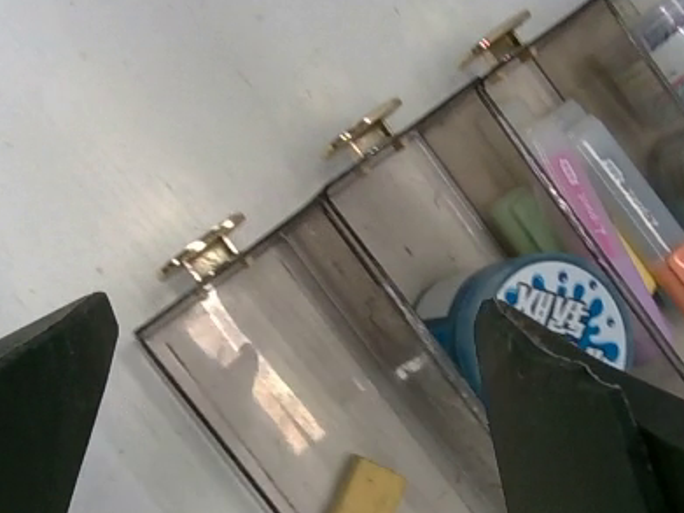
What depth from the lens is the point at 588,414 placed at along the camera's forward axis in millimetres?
92

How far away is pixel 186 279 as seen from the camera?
0.285m

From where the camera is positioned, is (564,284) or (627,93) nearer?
(564,284)

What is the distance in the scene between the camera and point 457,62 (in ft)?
1.112

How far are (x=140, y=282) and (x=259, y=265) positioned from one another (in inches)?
1.97

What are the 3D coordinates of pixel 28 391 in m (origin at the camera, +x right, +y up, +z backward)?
(-0.051, -0.022, -0.110)

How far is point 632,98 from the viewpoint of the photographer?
33.3 centimetres

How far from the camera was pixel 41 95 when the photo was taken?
0.279 m

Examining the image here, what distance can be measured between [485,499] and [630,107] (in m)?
0.200

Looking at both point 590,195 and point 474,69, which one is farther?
point 474,69

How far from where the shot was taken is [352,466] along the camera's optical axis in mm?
286

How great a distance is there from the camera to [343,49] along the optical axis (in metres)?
0.322

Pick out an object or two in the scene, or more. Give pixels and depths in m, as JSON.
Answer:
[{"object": "tray", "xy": [270, 370], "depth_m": 0.289}]

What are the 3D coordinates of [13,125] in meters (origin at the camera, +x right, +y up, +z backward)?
(-0.135, 0.054, -0.274)

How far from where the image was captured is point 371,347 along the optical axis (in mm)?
303

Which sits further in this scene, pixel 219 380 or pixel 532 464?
pixel 219 380

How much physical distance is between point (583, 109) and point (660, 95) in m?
0.038
